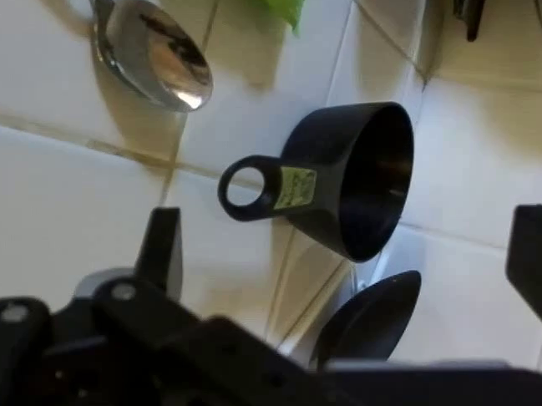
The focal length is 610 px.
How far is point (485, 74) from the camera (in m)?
0.433
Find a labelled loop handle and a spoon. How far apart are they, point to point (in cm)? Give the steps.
Labelled loop handle: at (290, 180), depth ≈ 23.1 cm
Spoon: at (149, 53), depth ≈ 19.2 cm
Gap across the image ≈ 6.3 cm
Depth gap = 23.1 - 19.2 = 3.9 cm
Distance = √(gap across the image² + depth gap²) = √(6.3² + 3.9²) = 7.4 cm
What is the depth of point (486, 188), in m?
0.423
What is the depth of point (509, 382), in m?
0.093
